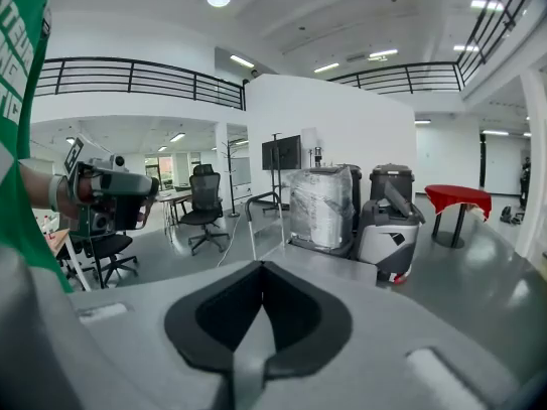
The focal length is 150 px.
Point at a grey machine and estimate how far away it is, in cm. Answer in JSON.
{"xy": [393, 228], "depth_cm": 103.4}
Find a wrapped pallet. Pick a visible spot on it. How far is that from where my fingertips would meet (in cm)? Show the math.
Where the fingertips would meet: pixel (253, 256), depth ≈ 10.7 cm
Wrapped pallet: pixel (322, 208), depth ≈ 149.8 cm
Ahead = object depth - fingertip depth = 149.8 - 10.7 = 139.1 cm
Right of the fingertips ≈ 62.6 cm
Down from the fingertips ≈ 18.5 cm
Distance = √(ahead² + right² + down²) = √(139.1² + 62.6² + 18.5²) = 153.7 cm
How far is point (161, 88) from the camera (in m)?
2.711
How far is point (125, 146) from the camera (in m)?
4.654
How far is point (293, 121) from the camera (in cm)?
332.5
